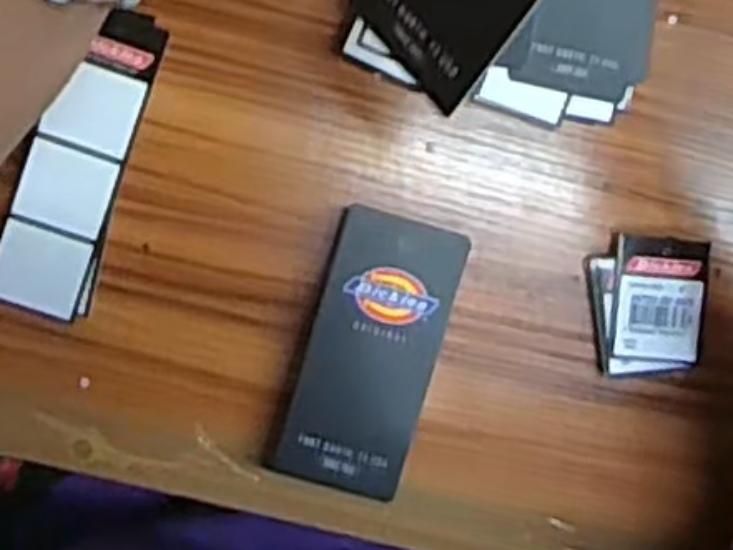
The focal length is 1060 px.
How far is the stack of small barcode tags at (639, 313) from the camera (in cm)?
43.2
